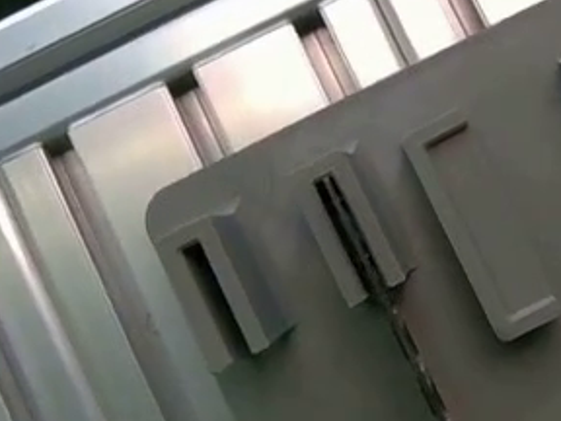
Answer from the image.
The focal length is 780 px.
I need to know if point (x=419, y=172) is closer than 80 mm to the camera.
No
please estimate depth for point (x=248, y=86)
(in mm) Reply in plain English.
219 mm, roughly.
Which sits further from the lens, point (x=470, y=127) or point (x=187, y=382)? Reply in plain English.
Point (x=187, y=382) sits farther back.
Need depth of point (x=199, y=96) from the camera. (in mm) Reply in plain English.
Maybe 226 mm.
